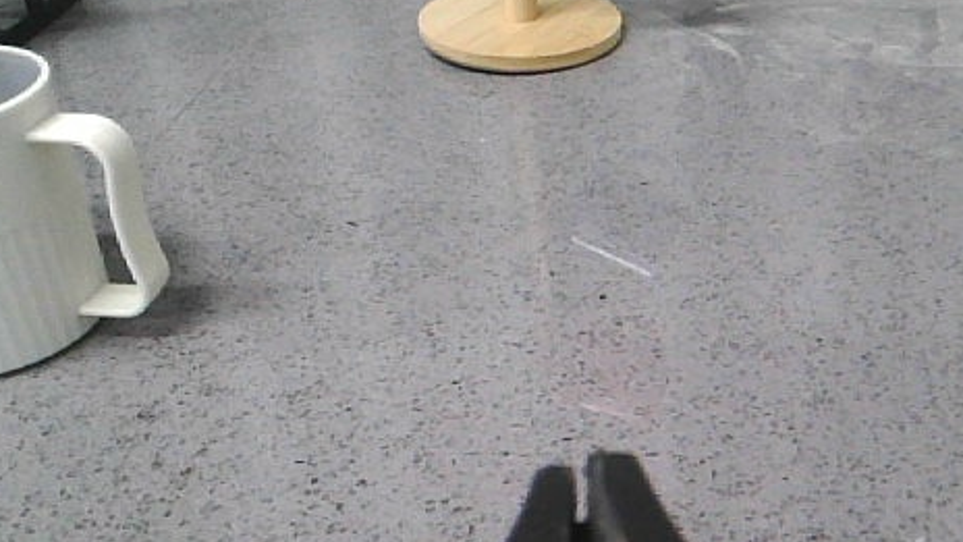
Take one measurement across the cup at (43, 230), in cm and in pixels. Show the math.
Real size ~ 10.2 cm
Edge pixels: (43, 61), (43, 358)
Size in pixels = 358 - 61 = 297 px
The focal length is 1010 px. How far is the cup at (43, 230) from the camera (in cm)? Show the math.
Depth = focal length * real size / size in pixels = 1010 * 10.2 / 297 = 34.7 cm
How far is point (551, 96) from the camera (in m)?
0.552
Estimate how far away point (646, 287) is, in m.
0.391
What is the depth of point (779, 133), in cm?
50.6
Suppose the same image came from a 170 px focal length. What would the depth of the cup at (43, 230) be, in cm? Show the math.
Depth = focal length * real size / size in pixels = 170 * 10.2 / 297 = 5.8 cm
